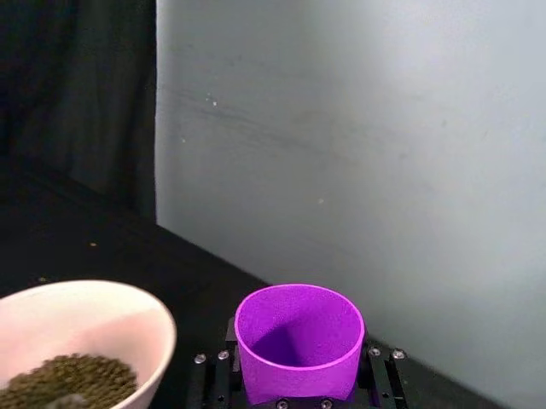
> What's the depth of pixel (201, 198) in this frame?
90.0 cm
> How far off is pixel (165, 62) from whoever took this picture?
87.0 cm
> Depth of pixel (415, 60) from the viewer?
58.2 cm
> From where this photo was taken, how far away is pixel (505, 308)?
59.0 cm
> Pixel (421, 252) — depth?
64.3 cm
